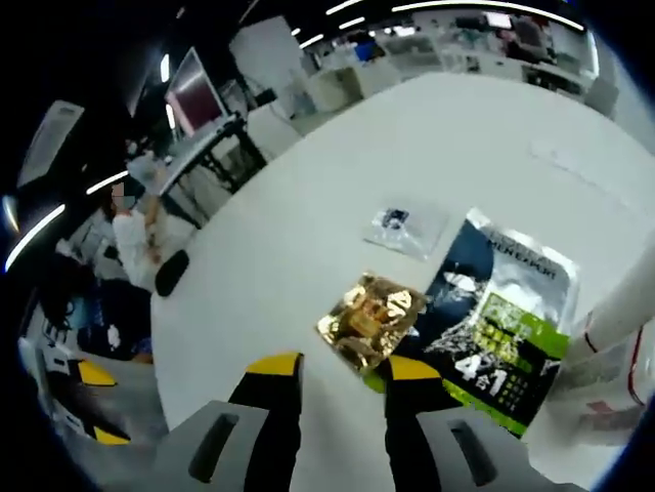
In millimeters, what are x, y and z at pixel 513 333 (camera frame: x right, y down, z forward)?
(107, 48, 97)

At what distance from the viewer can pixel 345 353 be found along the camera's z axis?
0.14 meters

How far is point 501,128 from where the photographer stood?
0.22 metres

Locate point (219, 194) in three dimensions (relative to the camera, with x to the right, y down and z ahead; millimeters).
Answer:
(-923, -469, 1410)

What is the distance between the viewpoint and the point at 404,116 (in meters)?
0.34

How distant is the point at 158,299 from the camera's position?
305 millimetres

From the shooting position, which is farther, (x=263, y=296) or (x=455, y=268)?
(x=263, y=296)

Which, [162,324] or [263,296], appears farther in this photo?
[162,324]

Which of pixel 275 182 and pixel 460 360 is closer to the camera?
pixel 460 360

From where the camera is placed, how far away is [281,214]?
10.78 inches

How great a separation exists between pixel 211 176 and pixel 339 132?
1377 millimetres

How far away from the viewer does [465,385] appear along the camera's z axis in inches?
3.72

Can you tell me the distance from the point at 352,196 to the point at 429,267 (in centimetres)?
12.6

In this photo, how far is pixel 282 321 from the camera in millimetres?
177

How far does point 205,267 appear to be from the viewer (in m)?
0.28

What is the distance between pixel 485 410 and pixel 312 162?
14.95 inches

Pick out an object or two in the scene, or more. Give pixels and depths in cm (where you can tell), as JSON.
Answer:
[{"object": "white tube", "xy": [622, 313]}, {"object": "small clear packet", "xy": [407, 227]}, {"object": "clear box", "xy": [614, 384]}, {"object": "small gold sachet", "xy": [373, 318], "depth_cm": 14.4}]

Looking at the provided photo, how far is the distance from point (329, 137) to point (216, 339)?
39.2cm
